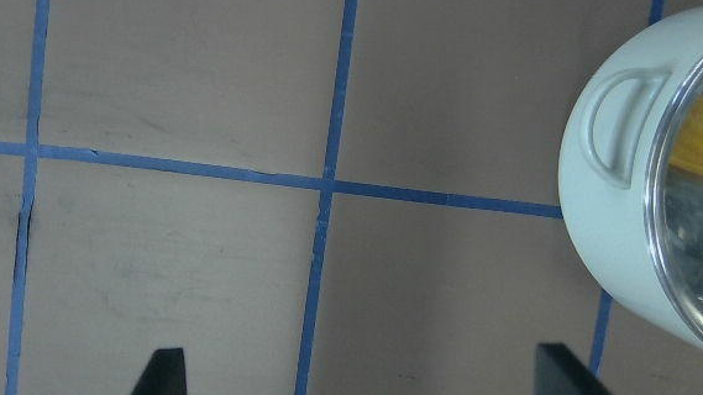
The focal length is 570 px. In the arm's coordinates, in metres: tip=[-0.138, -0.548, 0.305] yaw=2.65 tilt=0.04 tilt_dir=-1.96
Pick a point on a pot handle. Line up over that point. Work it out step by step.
Pot handle: at (651, 78)
Going straight down, the gripper lands at: (328, 198)
Offset right in the image ≈ 0.198 m
Offset up in the image ≈ 0.088 m
Image right, in the arm's axes = (cos(yaw), sin(yaw)) = (cos(2.65), sin(2.65)) = (-0.882, 0.472)
Image up, in the arm's axes = (-sin(yaw), cos(yaw)) = (-0.472, -0.882)
Move = offset right × image right + offset up × image up = 0.198 × (-0.882, 0.472) + 0.088 × (-0.472, -0.882) = (-0.216, 0.016) m
Target = tip + move = (-0.138, -0.548) + (-0.216, 0.016) = (-0.354, -0.532) m
Distance to move = √((-0.216)² + 0.016²) = 0.217 m
Lined up to begin with (within 0.02 m)? 0.217 ≥ 0.02, so no
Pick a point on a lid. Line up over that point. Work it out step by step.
Lid: at (671, 145)
Going straight down, the gripper lands at: (328, 198)
Offset right in the image ≈ 0.199 m
Offset up in the image ≈ 0.049 m
Image right, in the arm's axes = (cos(yaw), sin(yaw)) = (cos(2.65), sin(2.65)) = (-0.882, 0.472)
Image up, in the arm's axes = (-sin(yaw), cos(yaw)) = (-0.472, -0.882)
Move = offset right × image right + offset up × image up = 0.199 × (-0.882, 0.472) + 0.049 × (-0.472, -0.882) = (-0.199, 0.051) m
Target = tip + move = (-0.138, -0.548) + (-0.199, 0.051) = (-0.337, -0.497) m
Distance to move = √((-0.199)² + 0.051²) = 0.205 m
Lined up to begin with (within 0.02 m)? 0.205 ≥ 0.02, so no
